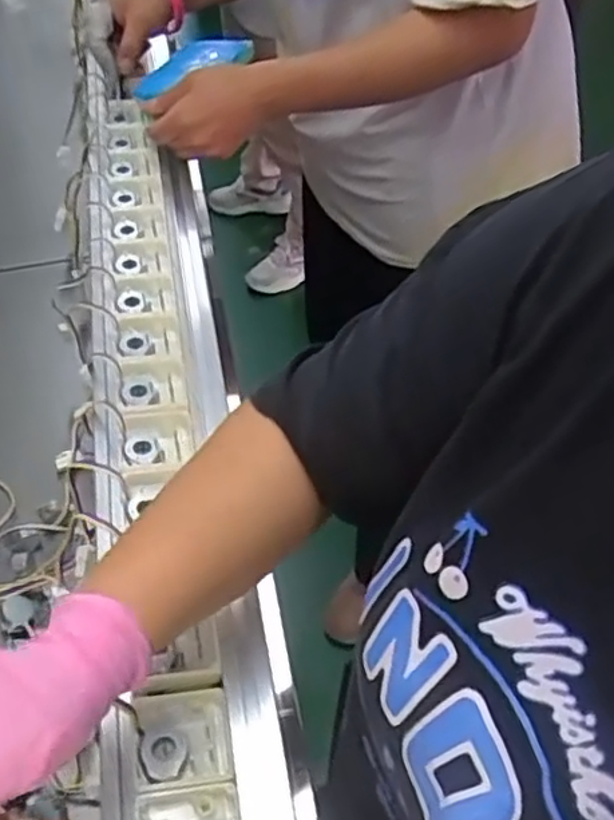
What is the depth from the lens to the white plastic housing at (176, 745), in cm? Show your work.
Edges: (183, 692), (183, 788)
Actual size across the line of sight ≈ 5.3 cm
Size in the image = 788 - 692 = 96 px
Focal length ≈ 790 px
Distance from the camera = focal length × actual size / size in the image = 790 × 5.3 / 96 = 43.6 cm
